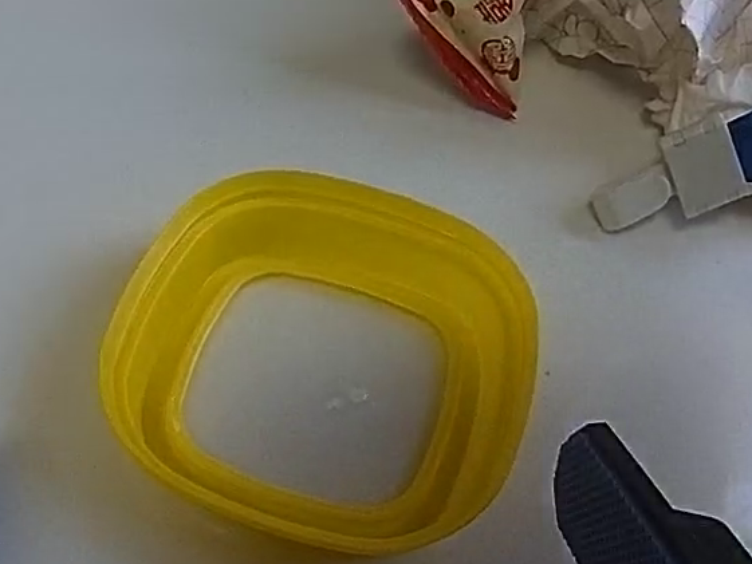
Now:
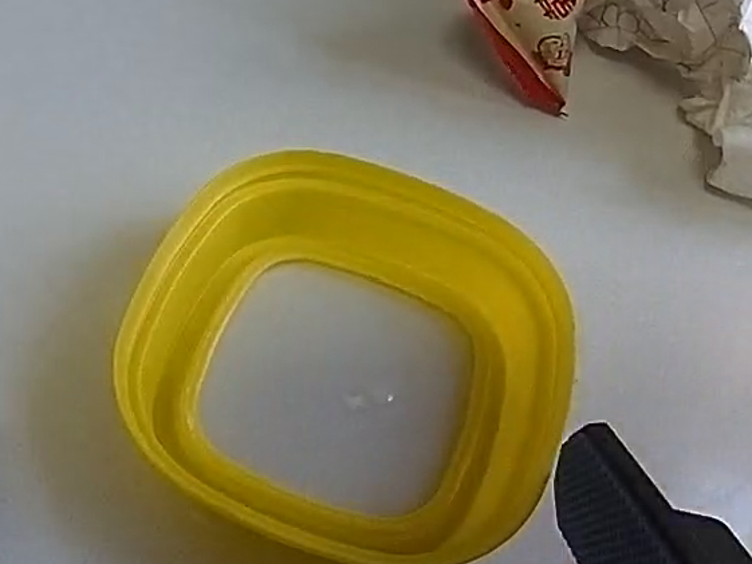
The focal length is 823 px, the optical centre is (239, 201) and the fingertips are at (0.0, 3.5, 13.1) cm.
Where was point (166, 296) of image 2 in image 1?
[148, 312]
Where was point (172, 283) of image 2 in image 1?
[152, 300]
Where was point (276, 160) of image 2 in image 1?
[249, 180]
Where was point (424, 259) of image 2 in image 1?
[395, 267]
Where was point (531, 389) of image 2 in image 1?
[501, 382]
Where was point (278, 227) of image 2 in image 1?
[254, 244]
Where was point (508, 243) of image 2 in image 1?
[474, 247]
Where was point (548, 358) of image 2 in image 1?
[516, 353]
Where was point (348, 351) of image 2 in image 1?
[327, 356]
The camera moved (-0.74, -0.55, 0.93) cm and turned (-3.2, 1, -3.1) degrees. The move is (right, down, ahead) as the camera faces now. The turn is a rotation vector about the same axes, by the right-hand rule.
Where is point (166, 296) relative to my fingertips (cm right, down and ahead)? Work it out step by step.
Same point in image 1: (148, 312)
Lens distortion: small
Without the rotation = (148, 312) rotated by (3.2, -1, 3.1) degrees = (129, 260)
Shift in x = 129 - 166 = -37 px
Pixels from centre = 129 - 239 = -110 px
Depth = (focal length × move right - pixels from centre × move ahead) / shift = (823 × (-0.74) - (-110) × 0.93) / (-37) = (-609.02 - (-102.3)) / (-37) = -506.72 / (-37) = 13.7 cm
Right of the camera = (x - centre x) × depth / focal length = (166 - 239) × 13.7 / 823 = -1.2 cm
Down from the camera = (y - centre y) × depth / focal length = (296 - 201) × 13.7 / 823 = 1.6 cm
Offset = (right, down, depth) - fingertips = (-1.2, 1.6, 13.7) - (0.0, 3.5, 13.1) = (-1.2, -1.9, 0.6) cm
If I closed now, would that point be between the fingertips? maybe
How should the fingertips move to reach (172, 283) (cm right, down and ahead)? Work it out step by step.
Same point in image 1: (152, 300)
Lens distortion: small
Without the rotation = (152, 300) rotated by (3.2, -1, 3.1) degrees = (134, 249)
Shift in x = 134 - 172 = -38 px
Pixels from centre = 134 - 239 = -105 px
Depth = (focal length × move right - pixels from centre × move ahead) / shift = (823 × (-0.74) - (-105) × 0.93) / (-38) = (-609.02 - (-97.65)) / (-38) = -511.37 / (-38) = 13.5 cm
Right of the camera = (x - centre x) × depth / focal length = (172 - 239) × 13.5 / 823 = -1.1 cm
Down from the camera = (y - centre y) × depth / focal length = (283 - 201) × 13.5 / 823 = 1.3 cm
Offset = (right, down, depth) - fingertips = (-1.1, 1.3, 13.5) - (0.0, 3.5, 13.1) = (-1.1, -2.2, 0.4) cm
If I closed now, would that point be between the fingertips? no
